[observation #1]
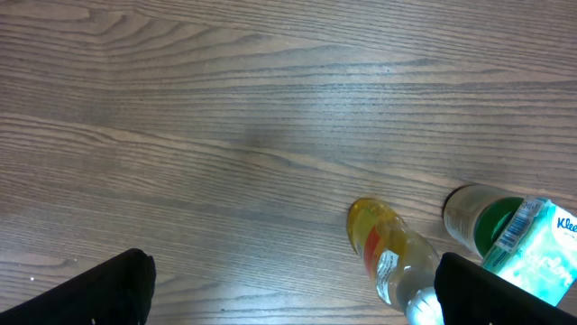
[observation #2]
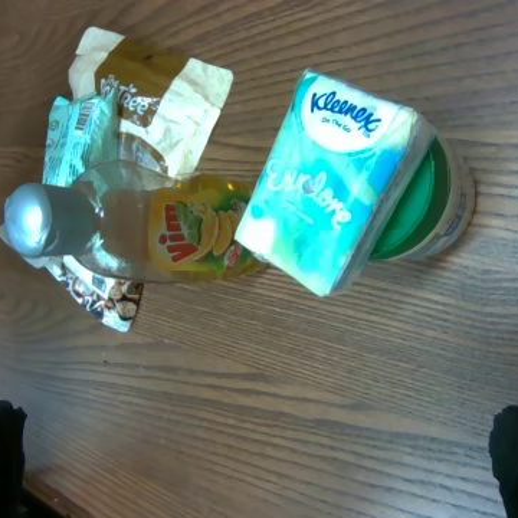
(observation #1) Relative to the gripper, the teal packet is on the right.
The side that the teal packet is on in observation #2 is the left.
